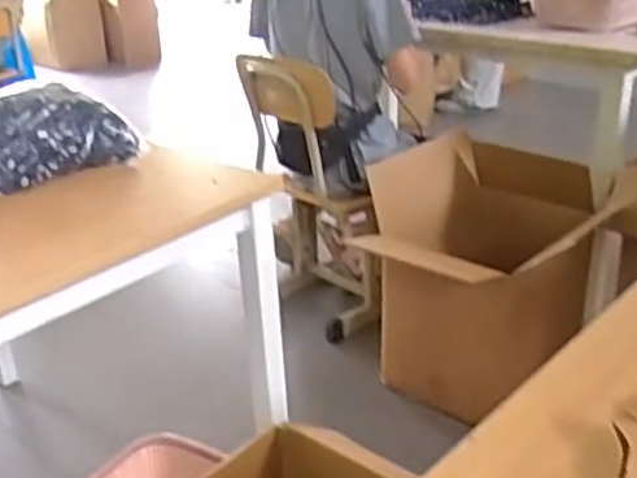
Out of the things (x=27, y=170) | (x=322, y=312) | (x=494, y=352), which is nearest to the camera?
(x=27, y=170)

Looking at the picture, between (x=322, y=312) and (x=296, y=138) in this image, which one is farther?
(x=322, y=312)

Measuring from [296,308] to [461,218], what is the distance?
1.981 ft

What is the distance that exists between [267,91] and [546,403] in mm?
1373

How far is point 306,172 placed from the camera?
6.370 ft

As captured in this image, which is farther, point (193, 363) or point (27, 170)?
point (193, 363)

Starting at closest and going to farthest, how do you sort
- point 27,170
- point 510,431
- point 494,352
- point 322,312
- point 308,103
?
point 510,431
point 27,170
point 494,352
point 308,103
point 322,312

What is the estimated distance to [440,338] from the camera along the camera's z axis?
1.702m

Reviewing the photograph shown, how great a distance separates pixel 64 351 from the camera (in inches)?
76.94

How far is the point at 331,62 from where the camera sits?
1819 millimetres

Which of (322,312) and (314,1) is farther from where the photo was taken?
(322,312)

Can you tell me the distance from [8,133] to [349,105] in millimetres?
952

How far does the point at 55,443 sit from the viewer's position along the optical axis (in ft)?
6.203

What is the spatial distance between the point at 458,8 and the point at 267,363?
1.221 m

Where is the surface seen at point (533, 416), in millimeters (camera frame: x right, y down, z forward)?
(164, 135, 598)

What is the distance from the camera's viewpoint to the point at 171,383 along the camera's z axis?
2.125 meters

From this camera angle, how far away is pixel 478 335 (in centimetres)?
163.2

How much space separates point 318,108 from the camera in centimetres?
178.5

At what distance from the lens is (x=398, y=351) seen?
1.785 metres

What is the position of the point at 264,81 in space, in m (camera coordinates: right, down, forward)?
(-0.129, -0.372, 1.837)

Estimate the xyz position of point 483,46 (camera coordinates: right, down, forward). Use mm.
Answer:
(397, -464, 1887)

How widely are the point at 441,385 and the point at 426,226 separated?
366mm

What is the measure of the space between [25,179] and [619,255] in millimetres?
1360
